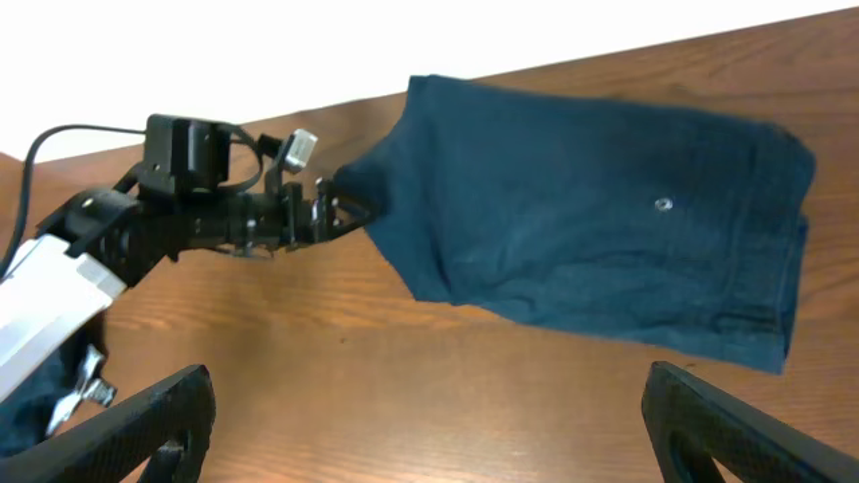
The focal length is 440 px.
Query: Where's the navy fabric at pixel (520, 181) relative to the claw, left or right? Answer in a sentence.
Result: In the photo, the navy fabric at pixel (520, 181) is found to the right of the gripper.
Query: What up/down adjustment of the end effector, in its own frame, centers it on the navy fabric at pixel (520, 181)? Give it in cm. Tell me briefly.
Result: It's 8 cm down in the gripper's frame.
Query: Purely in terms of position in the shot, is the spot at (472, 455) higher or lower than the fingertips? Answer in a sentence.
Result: In the shot, the spot at (472, 455) appears lower than the fingertips.
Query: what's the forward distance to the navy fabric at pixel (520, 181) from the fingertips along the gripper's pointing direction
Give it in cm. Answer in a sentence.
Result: To be level with the navy fabric at pixel (520, 181), the gripper must still advance 43 cm.
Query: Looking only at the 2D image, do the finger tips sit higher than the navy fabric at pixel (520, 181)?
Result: No.
